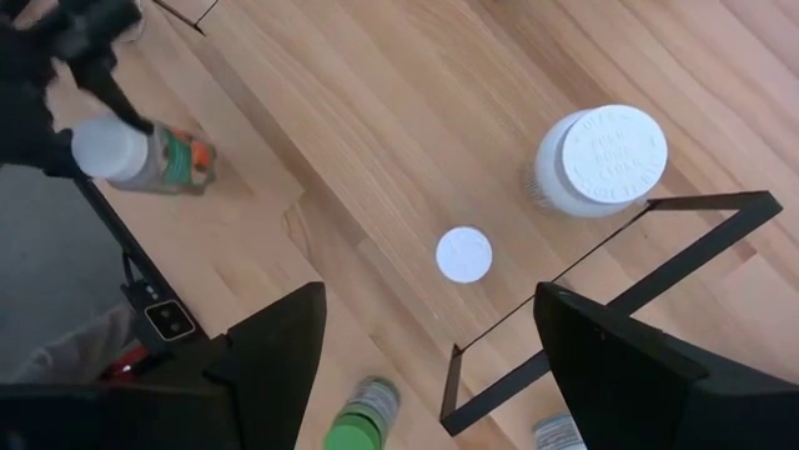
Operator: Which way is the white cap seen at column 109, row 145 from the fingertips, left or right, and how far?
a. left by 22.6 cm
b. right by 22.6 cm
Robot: a.
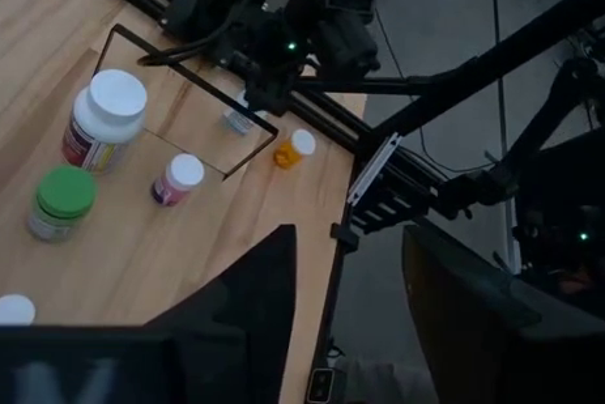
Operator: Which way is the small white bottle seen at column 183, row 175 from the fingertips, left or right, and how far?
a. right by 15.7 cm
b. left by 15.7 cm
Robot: b.
